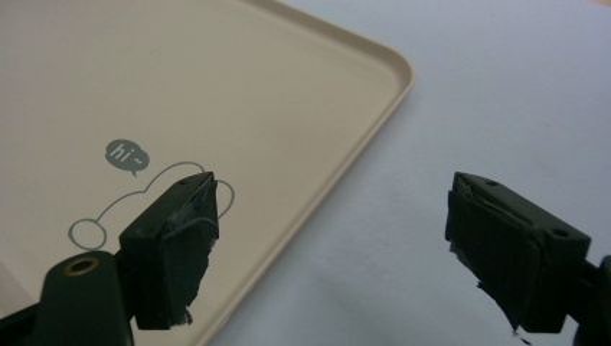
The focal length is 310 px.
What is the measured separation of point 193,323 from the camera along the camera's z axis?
0.14m

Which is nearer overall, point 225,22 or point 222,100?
point 222,100

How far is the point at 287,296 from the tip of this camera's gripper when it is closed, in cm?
6.9

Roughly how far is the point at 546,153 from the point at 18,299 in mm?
308

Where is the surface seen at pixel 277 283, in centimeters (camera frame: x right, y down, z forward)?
(-1.4, 5.5, 15.6)

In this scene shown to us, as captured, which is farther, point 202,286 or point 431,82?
point 431,82

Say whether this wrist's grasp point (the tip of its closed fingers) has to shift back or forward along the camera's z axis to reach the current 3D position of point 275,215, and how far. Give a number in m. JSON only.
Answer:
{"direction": "forward", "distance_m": 0.061}

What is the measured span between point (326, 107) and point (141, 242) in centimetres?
17.2

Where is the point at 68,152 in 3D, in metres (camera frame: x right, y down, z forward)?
(-0.145, -0.013, 0.191)

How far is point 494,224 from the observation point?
0.08 metres

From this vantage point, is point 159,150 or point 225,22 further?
point 225,22

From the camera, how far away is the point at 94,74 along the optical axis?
0.23 metres

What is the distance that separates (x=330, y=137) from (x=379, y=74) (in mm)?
74

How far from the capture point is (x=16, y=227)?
0.540ft

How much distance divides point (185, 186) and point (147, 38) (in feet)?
0.74

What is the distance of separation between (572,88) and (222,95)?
26.8 centimetres

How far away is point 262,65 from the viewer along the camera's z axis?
240mm

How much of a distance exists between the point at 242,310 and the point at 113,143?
132mm

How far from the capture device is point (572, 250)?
63mm

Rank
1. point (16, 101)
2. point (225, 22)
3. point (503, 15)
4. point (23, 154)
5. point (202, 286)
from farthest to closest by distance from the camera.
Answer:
point (503, 15) → point (225, 22) → point (16, 101) → point (23, 154) → point (202, 286)

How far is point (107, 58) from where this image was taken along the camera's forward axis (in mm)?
240

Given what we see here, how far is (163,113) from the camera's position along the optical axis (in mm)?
210

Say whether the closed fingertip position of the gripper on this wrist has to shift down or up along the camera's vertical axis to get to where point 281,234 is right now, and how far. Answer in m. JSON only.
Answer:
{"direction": "down", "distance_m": 0.026}

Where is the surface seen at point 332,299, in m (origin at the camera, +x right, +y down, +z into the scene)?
(0.013, 0.062, 0.153)

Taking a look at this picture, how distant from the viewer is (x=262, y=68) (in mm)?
238

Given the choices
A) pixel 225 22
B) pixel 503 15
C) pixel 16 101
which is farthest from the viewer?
pixel 503 15

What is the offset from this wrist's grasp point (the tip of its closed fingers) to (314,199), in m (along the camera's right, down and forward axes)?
(-0.003, 0.009, 0.064)
